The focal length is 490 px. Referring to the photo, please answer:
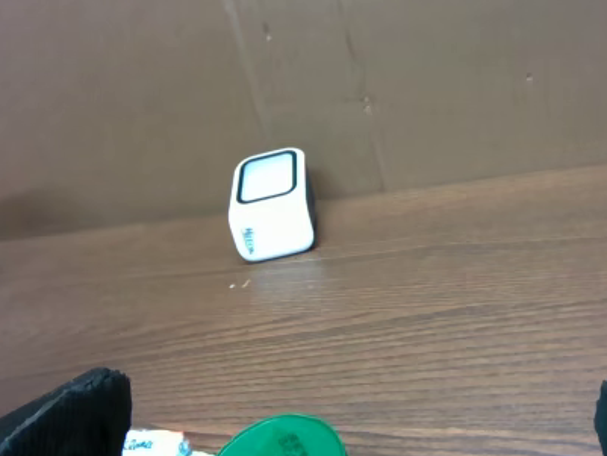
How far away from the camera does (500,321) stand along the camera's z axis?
0.356 m

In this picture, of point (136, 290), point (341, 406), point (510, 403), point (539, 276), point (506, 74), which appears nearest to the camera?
point (510, 403)

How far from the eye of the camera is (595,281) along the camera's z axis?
1.180 ft

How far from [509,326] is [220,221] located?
45.6cm

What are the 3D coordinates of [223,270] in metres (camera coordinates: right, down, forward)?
(-0.089, 0.048, 0.574)

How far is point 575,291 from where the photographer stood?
35.7 centimetres

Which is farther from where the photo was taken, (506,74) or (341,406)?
(506,74)

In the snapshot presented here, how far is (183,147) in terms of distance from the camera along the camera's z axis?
0.719m

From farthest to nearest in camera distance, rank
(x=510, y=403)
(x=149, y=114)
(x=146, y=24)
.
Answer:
1. (x=149, y=114)
2. (x=146, y=24)
3. (x=510, y=403)

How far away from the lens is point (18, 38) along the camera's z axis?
72.8cm

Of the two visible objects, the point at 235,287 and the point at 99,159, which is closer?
the point at 235,287

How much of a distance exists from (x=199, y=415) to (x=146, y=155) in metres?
0.475

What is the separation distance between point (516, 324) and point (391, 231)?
0.207 metres

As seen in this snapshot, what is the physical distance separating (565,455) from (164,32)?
622mm

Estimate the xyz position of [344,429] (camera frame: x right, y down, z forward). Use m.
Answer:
(0.027, 0.130, 0.318)

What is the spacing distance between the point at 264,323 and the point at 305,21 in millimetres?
347

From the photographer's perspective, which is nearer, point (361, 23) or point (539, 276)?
point (539, 276)

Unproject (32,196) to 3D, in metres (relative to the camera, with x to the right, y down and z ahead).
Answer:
(-0.453, -0.055, 0.886)

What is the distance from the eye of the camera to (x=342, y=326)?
16.28 inches

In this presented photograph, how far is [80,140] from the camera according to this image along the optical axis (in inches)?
30.79

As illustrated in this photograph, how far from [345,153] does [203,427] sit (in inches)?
15.04

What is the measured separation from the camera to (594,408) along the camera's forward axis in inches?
10.56

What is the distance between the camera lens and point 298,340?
416 mm
